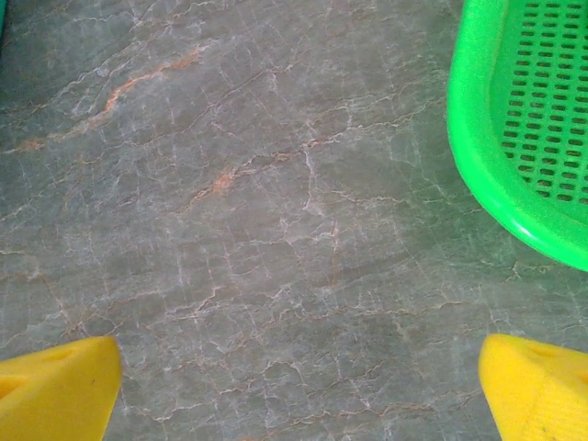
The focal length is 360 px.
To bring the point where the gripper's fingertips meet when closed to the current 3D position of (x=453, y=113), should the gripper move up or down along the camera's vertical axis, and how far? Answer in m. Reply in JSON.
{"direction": "up", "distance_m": 0.075}

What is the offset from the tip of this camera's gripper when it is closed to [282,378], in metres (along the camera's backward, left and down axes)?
(-0.130, 0.010, 0.066)

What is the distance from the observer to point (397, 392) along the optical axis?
21.2cm

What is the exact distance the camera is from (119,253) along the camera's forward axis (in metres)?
0.254

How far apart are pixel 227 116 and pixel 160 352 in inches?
6.63

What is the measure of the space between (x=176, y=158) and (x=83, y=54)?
0.409ft

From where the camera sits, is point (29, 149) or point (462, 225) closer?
point (462, 225)

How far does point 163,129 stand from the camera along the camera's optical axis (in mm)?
262

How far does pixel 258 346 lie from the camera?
0.751 ft

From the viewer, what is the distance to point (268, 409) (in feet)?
0.730

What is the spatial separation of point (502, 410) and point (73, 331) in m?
0.268

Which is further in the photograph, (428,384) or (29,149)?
(29,149)

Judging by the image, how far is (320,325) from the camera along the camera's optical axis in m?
0.225

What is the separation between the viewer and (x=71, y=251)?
0.261 m

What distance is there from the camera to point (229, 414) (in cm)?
22.6

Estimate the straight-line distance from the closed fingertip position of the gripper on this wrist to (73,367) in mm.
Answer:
51

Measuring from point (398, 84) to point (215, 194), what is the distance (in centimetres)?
14.3

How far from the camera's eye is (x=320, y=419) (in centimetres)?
21.7

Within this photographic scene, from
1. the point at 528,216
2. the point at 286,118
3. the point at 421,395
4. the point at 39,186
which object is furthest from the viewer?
the point at 39,186

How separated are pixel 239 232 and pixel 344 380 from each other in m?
0.114

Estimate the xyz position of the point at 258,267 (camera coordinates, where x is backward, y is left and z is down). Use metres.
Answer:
(-0.236, 0.026, 0.033)

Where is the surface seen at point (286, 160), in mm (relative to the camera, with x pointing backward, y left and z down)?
(-243, 8, -39)

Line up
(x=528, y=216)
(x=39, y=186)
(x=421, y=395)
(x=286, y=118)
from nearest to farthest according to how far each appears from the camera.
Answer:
(x=528, y=216)
(x=421, y=395)
(x=286, y=118)
(x=39, y=186)

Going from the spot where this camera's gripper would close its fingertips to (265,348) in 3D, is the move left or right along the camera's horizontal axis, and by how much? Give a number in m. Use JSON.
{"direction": "left", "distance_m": 0.021}

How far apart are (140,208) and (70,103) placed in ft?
0.355

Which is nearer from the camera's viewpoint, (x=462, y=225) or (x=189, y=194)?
(x=462, y=225)

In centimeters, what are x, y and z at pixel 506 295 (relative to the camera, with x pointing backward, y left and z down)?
(-20.9, -12.3, 4.6)
